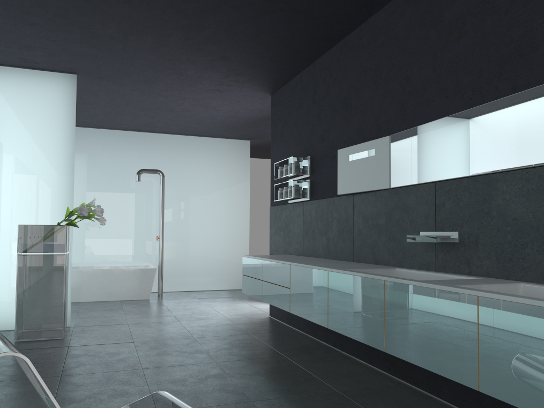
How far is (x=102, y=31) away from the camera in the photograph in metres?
5.69

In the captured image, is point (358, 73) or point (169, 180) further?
point (169, 180)

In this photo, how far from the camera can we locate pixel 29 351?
5.52 metres

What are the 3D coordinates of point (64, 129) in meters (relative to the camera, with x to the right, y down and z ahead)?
(-3.09, -1.11, 7.10)

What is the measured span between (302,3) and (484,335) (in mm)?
3762

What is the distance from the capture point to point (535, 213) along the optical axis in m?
3.18

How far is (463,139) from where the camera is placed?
150 inches

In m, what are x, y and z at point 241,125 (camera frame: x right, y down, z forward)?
(-0.66, -1.73, 10.56)

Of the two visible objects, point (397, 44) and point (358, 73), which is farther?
point (358, 73)

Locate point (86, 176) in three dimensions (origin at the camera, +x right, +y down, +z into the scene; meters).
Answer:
(-4.19, -0.63, 10.76)

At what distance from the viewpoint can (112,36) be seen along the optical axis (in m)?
5.84

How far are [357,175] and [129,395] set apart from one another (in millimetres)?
3162

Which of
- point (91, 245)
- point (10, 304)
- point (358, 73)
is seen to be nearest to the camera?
point (358, 73)

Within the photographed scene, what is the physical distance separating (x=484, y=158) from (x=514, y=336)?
1.59 metres

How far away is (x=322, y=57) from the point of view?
21.0 feet

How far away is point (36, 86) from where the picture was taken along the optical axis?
7.00 m

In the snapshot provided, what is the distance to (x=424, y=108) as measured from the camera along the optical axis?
4342mm

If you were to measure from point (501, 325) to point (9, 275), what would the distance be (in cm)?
651

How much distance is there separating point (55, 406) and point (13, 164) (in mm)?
5585

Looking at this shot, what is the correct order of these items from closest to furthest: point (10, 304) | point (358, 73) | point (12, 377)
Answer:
point (12, 377) < point (358, 73) < point (10, 304)

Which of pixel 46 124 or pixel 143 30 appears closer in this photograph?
pixel 143 30

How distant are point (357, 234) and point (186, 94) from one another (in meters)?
4.35

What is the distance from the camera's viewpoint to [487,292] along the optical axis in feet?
8.56
